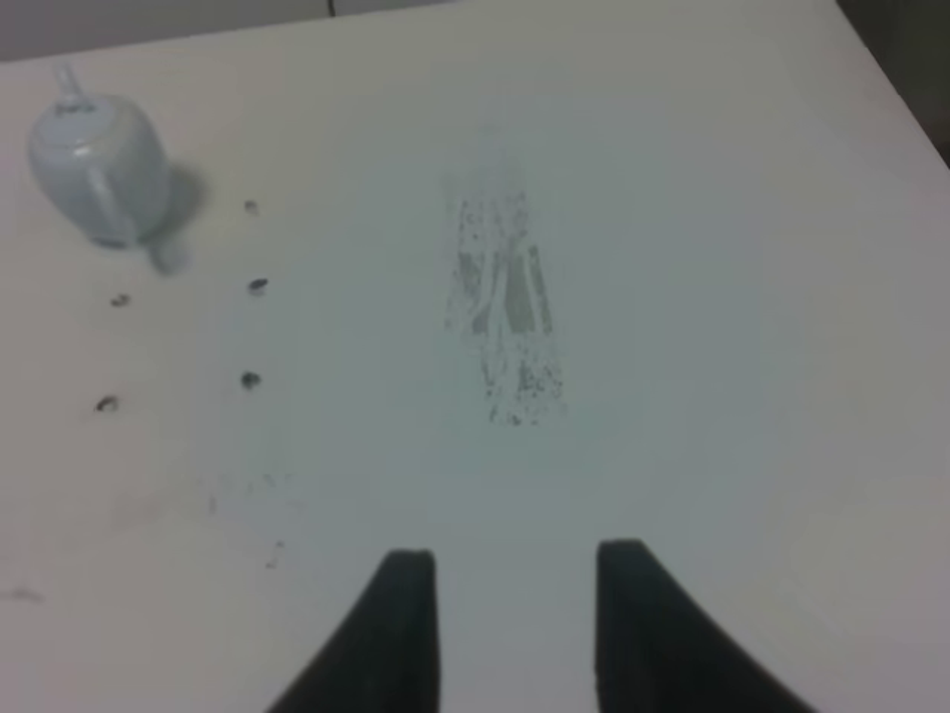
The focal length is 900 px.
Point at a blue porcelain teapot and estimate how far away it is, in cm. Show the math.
Position in the image: (101, 171)
Edge pixels: (69, 221), (134, 104)
Size in pixels = √((134 − 69)² + (221 − 104)²) = 134 px
True size ≈ 7.8 cm
Distance = focal length × true size ÷ size in pixels = 900 × 7.8 ÷ 134 = 52.4 cm
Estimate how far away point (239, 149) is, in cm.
59.1
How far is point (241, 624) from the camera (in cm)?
39.1
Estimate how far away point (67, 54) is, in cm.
67.8
